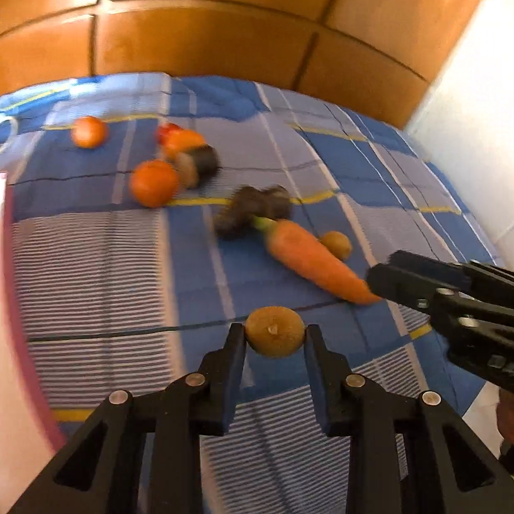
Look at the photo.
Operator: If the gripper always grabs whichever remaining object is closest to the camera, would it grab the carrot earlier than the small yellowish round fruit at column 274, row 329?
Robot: no
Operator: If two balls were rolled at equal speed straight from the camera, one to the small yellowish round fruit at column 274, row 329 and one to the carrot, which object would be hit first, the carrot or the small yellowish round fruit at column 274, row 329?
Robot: the small yellowish round fruit
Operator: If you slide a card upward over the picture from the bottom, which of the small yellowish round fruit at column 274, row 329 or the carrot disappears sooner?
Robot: the small yellowish round fruit
